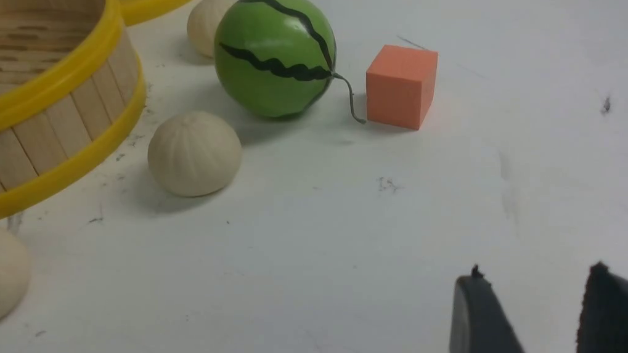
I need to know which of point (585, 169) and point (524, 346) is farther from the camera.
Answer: Point (585, 169).
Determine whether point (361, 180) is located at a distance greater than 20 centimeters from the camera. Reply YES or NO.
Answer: YES.
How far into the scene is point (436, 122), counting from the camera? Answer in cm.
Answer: Approximately 34.7 centimeters.
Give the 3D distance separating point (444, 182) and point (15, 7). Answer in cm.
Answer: Approximately 35.5 centimeters.
